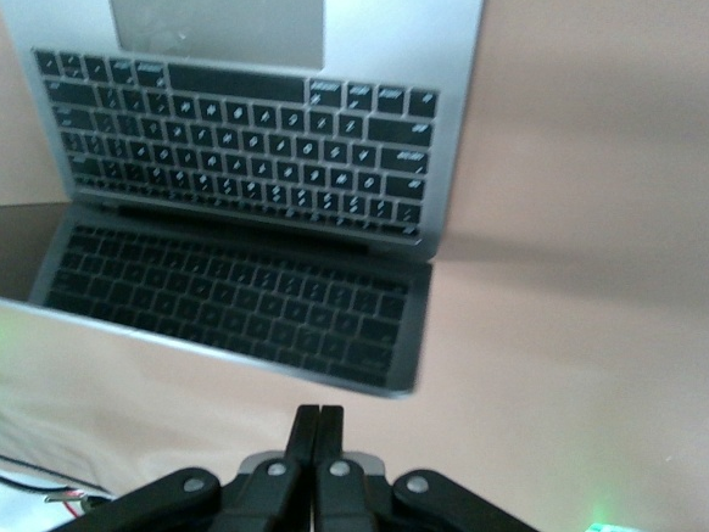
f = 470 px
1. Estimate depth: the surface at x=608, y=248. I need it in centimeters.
31.4 cm
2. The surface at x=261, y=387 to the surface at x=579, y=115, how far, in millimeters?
371 mm
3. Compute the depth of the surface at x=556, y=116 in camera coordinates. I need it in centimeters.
27.4 cm
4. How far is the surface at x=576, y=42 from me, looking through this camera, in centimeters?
25.1 cm
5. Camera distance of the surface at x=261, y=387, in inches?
18.8 in
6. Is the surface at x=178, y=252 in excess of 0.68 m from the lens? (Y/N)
N
